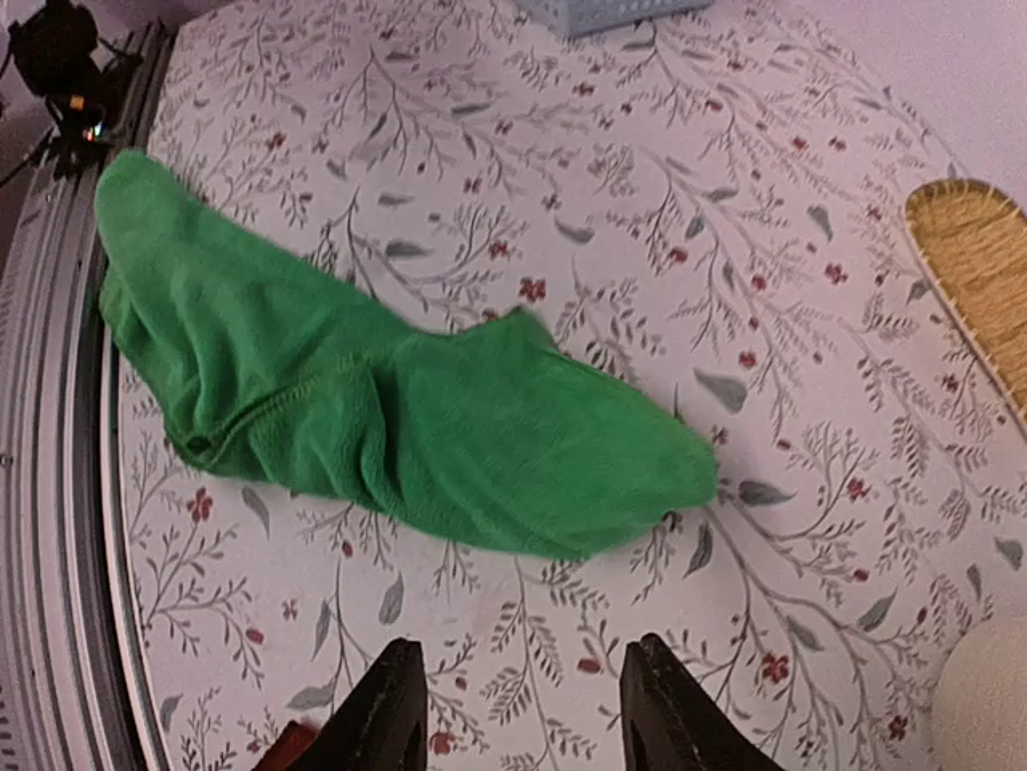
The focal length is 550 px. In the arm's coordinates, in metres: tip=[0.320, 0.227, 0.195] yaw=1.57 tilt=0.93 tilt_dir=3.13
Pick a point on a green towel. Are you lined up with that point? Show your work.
Green towel: at (493, 442)
Going straight down, the gripper lands at: (522, 654)
Error right in the picture: about -0.012 m
Error up in the picture: about 0.101 m
Picture right, in the arm's axes = (cos(yaw), sin(yaw)) = (cos(1.57), sin(1.57)) = (0.001, 1.000)
Picture up, in the arm's axes = (-sin(yaw), cos(yaw)) = (-1.000, 0.001)
Move = error right * picture right + error up * picture up = -0.012 * (0.001, 1.000) + 0.101 * (-1.000, 0.001) = (-0.101, -0.012) m
Goal = tip + move = (0.320, 0.227) + (-0.101, -0.012) = (0.219, 0.215) m
Length of the move = sqrt((-0.101)^2 + (-0.012)^2) = 0.102 m
Lined up (within 0.02 m)? 0.102 >= 0.02, so no
